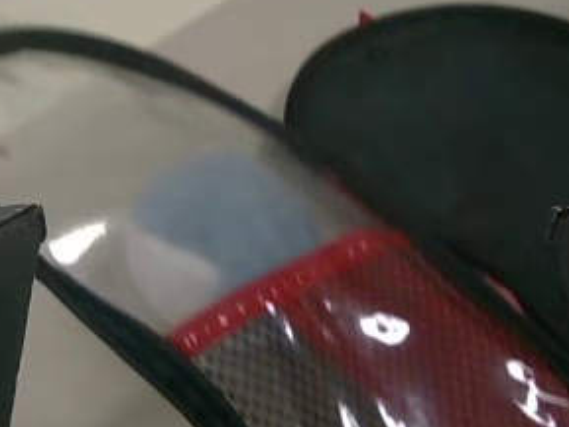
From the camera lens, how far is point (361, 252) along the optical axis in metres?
0.281

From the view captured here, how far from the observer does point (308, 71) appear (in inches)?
15.78

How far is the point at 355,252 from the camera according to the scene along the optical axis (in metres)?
0.281

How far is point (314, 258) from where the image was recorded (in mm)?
277

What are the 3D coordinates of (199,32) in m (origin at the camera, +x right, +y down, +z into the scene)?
(-0.052, -0.112, 0.469)

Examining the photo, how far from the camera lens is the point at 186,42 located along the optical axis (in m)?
0.459

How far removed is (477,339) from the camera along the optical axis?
258mm

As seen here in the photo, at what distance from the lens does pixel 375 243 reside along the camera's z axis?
28.4 cm

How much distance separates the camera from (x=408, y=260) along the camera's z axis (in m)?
0.280

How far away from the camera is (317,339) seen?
0.841 feet

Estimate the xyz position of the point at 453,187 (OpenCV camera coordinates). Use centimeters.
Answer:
(7.0, -1.1, 32.8)

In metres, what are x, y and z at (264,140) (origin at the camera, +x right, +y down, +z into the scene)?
(-0.010, -0.035, 0.368)

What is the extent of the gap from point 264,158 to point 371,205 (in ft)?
0.204
